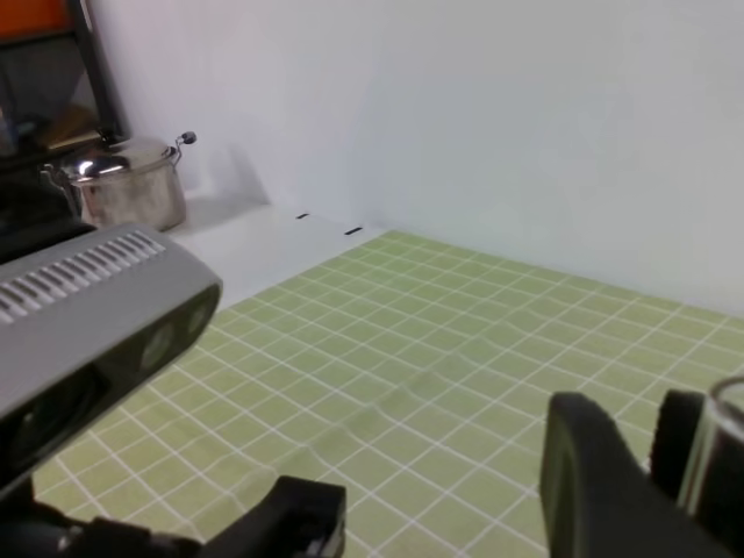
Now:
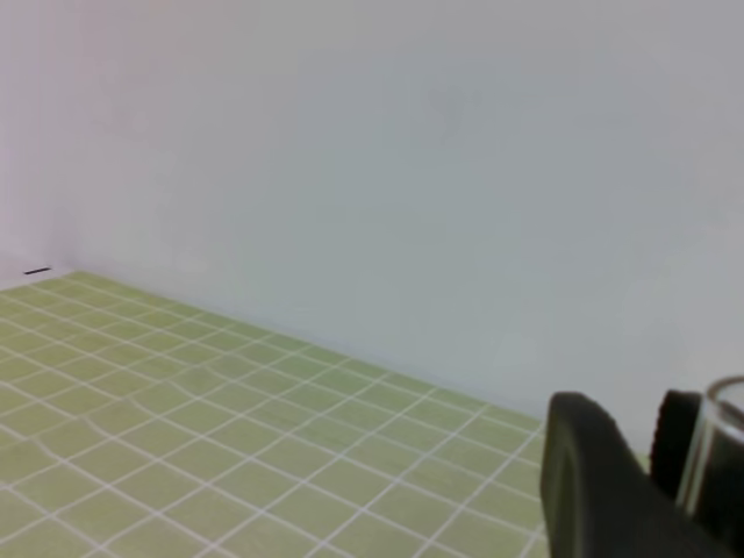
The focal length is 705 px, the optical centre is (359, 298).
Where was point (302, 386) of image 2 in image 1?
[610, 321]
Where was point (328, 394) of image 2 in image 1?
[634, 327]
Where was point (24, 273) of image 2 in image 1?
[346, 234]
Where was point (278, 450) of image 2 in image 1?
[608, 374]
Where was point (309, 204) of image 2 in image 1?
[601, 169]
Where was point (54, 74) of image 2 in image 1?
[363, 75]
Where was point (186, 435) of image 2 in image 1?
[534, 364]
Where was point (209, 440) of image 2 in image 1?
[553, 367]
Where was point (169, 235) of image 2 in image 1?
[469, 199]
